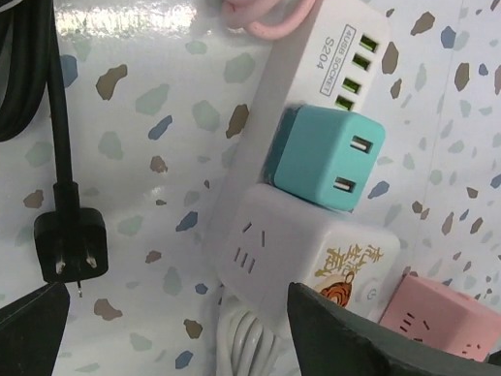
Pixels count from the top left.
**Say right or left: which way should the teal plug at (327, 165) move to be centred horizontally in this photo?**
left

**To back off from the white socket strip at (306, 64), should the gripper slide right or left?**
left

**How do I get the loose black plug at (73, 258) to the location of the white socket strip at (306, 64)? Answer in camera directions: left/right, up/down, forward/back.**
right: 4.5 in, then up: 3.8 in, then back: 0.1 in

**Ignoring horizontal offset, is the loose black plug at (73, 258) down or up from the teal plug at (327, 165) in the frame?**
down

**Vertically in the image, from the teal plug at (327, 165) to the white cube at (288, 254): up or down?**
down

